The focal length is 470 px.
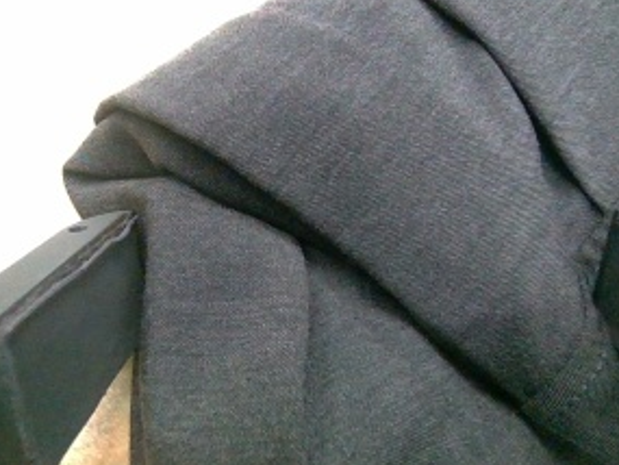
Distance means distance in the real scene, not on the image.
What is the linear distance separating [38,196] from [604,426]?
12.9cm

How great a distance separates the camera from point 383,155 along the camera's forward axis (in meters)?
0.091

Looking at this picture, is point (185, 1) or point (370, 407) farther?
point (185, 1)

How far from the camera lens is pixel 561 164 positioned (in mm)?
101

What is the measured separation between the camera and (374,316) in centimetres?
9.2

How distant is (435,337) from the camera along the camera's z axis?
9.1 cm

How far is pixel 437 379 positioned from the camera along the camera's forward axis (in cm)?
8.8

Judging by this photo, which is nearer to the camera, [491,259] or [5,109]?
[491,259]

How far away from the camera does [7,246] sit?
0.349 feet

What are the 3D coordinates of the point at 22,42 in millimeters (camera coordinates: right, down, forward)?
(-74, -49, 127)

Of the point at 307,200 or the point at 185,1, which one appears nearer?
the point at 307,200

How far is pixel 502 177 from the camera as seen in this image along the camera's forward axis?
0.091 meters

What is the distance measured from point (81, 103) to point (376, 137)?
0.256ft

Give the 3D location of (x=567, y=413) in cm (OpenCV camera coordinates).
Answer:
(5.0, 3.5, 8.6)

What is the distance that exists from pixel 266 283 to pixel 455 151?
4.5cm

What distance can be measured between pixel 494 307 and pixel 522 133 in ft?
0.124

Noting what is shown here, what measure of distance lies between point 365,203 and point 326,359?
30 millimetres

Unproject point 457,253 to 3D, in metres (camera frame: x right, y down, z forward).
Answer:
(0.029, 0.004, 0.090)

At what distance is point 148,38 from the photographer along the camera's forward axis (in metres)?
0.132

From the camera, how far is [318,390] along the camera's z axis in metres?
0.084

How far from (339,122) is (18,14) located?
0.099 metres
